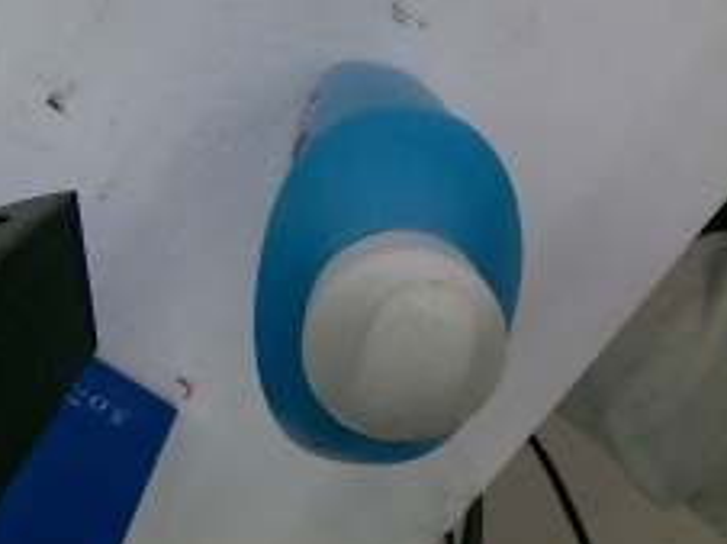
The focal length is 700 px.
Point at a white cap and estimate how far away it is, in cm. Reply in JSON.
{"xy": [403, 333], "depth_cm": 10.2}
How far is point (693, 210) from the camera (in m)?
0.304
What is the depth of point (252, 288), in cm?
30.6
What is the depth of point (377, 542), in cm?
33.7
